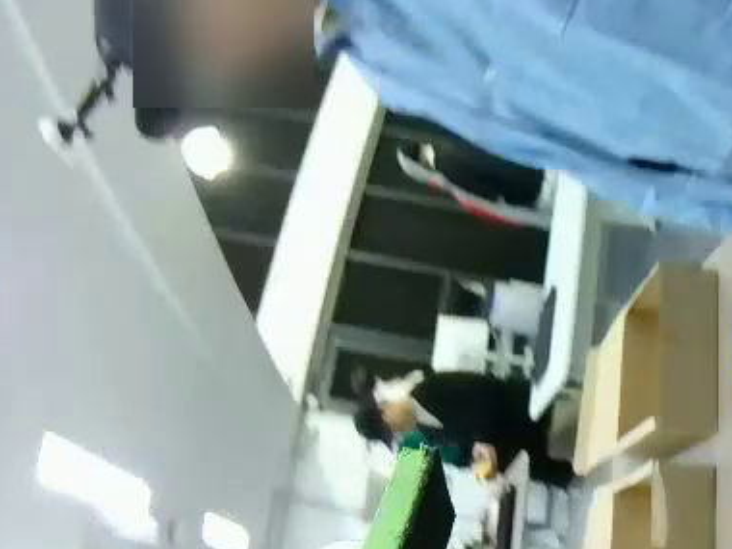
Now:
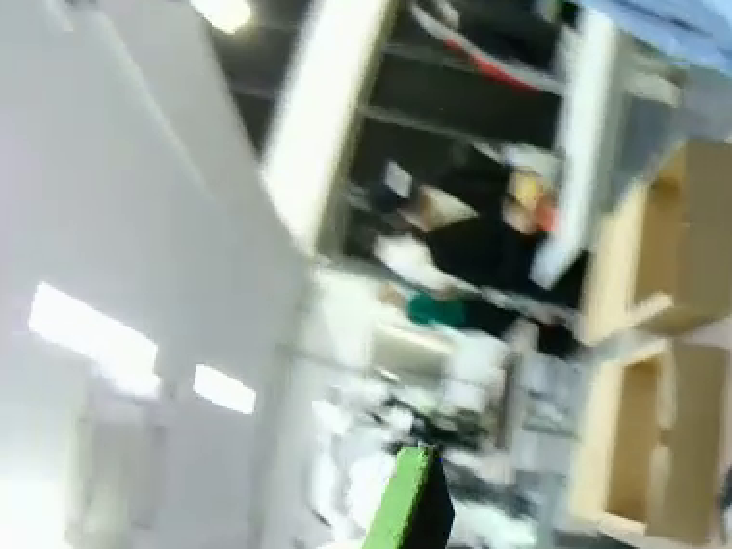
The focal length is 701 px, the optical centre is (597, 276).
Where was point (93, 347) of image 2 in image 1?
[90, 490]
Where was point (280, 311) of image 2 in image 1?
[274, 455]
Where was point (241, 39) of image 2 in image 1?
[222, 185]
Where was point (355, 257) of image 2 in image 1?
[346, 399]
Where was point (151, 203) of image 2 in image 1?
[143, 348]
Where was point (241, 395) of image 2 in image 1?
[237, 539]
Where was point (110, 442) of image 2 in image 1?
out of view
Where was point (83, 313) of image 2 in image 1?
[80, 456]
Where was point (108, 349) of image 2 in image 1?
[106, 492]
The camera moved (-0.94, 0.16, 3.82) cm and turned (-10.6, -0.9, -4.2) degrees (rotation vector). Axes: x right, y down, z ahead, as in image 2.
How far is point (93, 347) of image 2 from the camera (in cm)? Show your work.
Same point in image 1: (90, 490)
Lens distortion: too large to triangulate
Depth by eye ≈ 226.4 cm
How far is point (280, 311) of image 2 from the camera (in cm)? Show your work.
Same point in image 1: (274, 455)
Lens distortion: too large to triangulate
Depth by eye ≈ 489.5 cm
